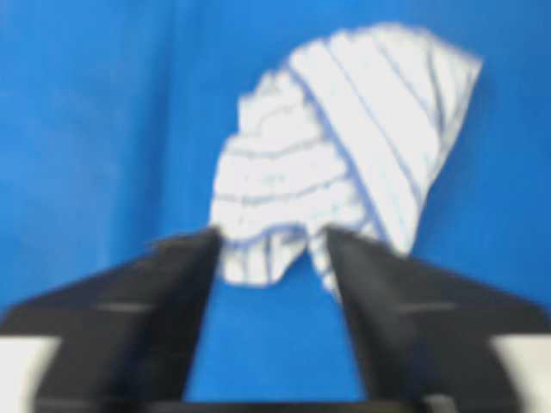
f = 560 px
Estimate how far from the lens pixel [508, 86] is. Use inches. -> 14.3 inches.
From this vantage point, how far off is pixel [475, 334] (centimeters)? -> 8.1 centimeters.
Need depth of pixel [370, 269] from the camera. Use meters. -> 0.115 meters.
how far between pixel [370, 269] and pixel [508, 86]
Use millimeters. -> 296 millimeters.
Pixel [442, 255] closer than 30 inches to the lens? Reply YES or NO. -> YES.
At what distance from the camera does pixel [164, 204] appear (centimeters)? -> 33.5 centimeters.
